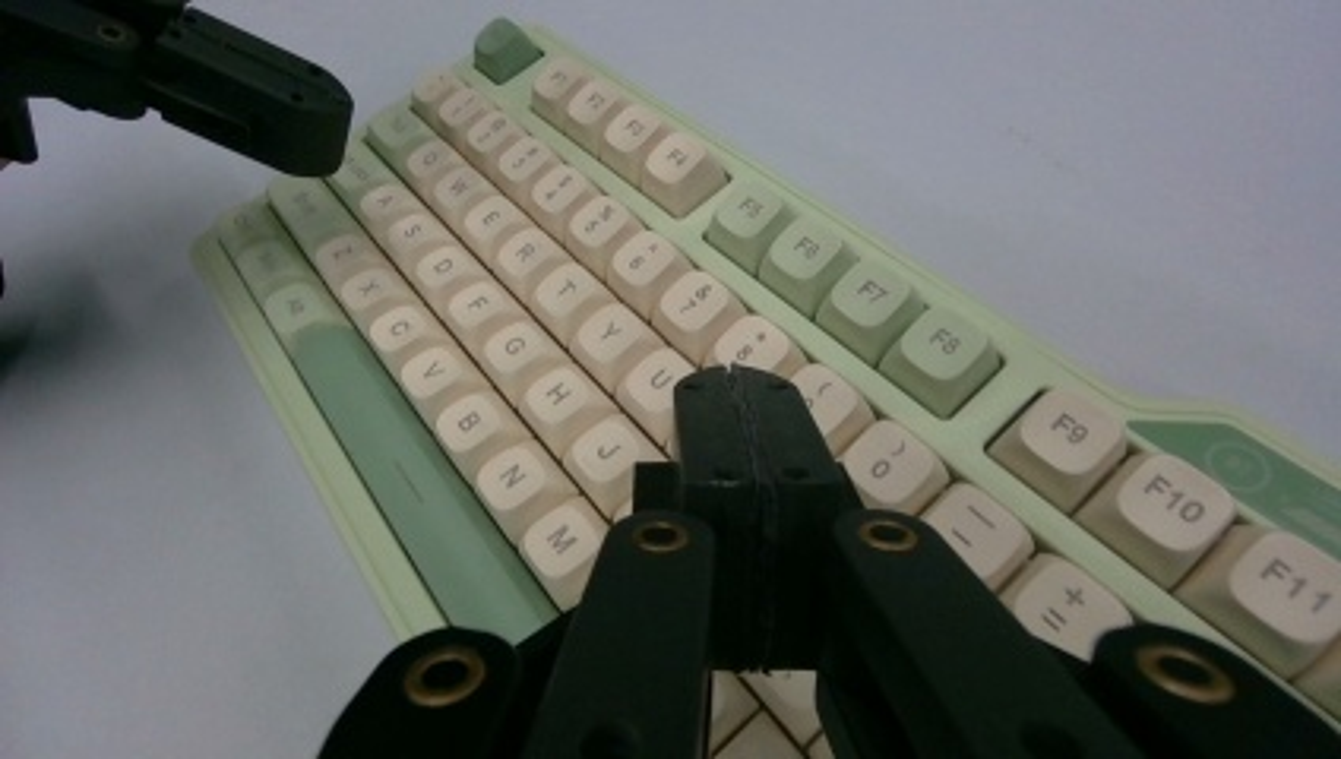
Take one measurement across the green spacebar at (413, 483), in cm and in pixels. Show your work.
True size ≈ 1.7 cm
Edges: (380, 507), (448, 460)
Apparent size = sqrt((448 - 380)^2 + (507 - 460)^2) = 83 px
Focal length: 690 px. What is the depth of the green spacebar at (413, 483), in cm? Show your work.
Depth = focal length * true size / apparent size = 690 * 1.7 / 83 = 14.1 cm
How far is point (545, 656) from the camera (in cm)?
6.2
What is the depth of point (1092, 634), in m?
0.110
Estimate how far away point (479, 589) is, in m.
0.137
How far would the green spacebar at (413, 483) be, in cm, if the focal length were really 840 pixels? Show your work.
Depth = focal length * true size / apparent size = 840 * 1.7 / 83 = 17.2 cm
